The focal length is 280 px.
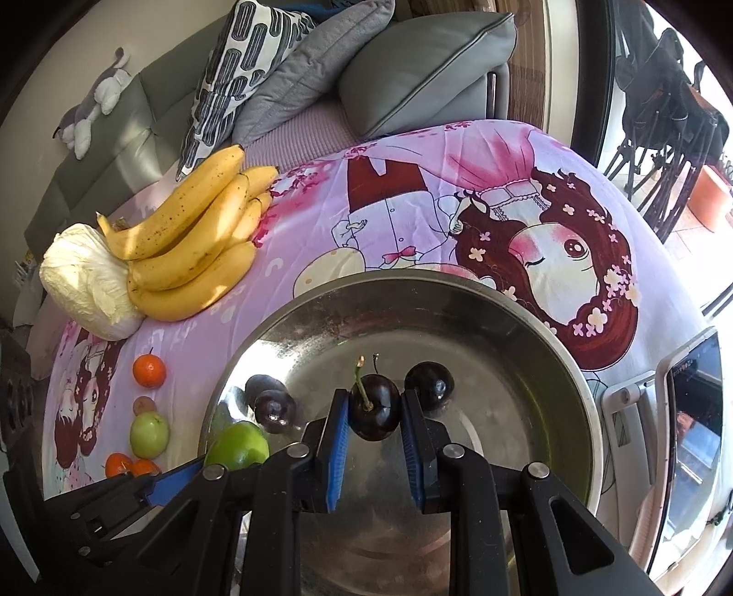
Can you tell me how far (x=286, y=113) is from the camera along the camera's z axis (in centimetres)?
39.7

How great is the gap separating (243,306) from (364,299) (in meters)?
0.119

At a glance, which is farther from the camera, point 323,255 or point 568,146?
point 568,146

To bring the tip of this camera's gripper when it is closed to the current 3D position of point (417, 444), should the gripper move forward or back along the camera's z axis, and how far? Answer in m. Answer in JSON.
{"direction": "back", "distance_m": 0.044}

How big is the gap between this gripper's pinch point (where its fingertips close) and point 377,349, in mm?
61

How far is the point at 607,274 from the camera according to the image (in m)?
0.158

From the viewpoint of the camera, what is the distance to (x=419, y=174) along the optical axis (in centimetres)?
26.5

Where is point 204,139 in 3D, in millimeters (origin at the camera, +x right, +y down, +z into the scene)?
(-331, -363, 394)

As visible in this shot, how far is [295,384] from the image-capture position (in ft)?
0.618

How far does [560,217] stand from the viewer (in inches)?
7.57

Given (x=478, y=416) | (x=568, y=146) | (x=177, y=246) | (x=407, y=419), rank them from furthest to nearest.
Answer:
(x=568, y=146) > (x=177, y=246) > (x=478, y=416) > (x=407, y=419)

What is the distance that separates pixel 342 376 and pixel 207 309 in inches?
6.76

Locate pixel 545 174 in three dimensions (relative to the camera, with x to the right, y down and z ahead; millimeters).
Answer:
(180, -154, 220)

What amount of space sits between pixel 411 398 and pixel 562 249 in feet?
0.567

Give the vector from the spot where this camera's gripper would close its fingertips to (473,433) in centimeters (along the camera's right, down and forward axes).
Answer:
(5.8, 2.8, 1.9)

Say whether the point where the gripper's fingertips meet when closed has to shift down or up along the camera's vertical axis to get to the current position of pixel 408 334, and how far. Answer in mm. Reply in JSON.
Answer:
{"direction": "up", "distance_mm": 29}

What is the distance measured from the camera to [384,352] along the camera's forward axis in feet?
0.606

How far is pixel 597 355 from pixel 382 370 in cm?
14.7

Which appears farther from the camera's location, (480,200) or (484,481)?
(480,200)

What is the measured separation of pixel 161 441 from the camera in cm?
18.0

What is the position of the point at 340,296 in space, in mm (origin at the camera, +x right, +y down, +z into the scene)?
(-20, -17, 180)

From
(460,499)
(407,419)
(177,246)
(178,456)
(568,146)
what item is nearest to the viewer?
(460,499)

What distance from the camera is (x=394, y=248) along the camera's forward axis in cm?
22.0

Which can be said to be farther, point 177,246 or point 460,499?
point 177,246

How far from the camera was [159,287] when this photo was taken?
0.224m

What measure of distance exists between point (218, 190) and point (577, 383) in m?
0.314

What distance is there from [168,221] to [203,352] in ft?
0.427
